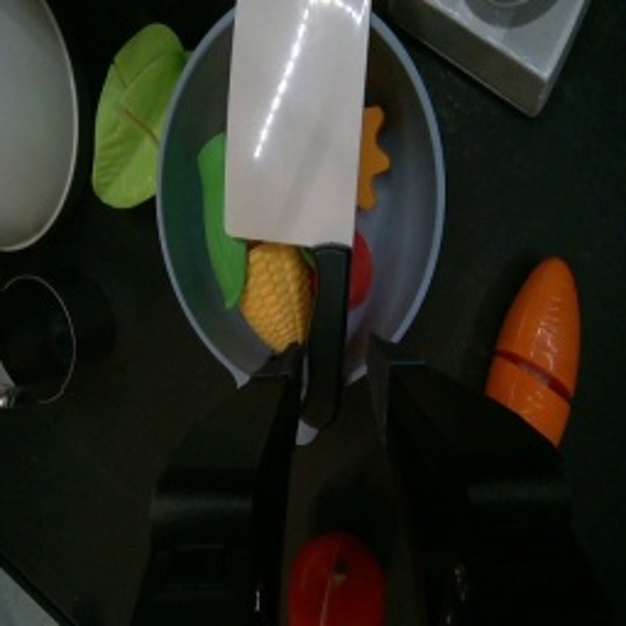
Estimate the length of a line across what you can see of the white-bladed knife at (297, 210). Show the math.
Physical size ≈ 4.8 cm
Edge pixels: (225, 205), (352, 214)
Apparent size = sqrt((352 - 225)^2 + (214 - 205)^2) = 127 px
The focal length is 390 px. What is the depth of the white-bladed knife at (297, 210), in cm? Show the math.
Depth = focal length * physical size / apparent size = 390 * 4.8 / 127 = 14.7 cm
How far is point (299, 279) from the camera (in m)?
0.16
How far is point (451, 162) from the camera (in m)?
0.18
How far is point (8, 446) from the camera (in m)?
0.29
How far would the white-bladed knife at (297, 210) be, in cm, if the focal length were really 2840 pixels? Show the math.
Depth = focal length * physical size / apparent size = 2840 * 4.8 / 127 = 107.3 cm
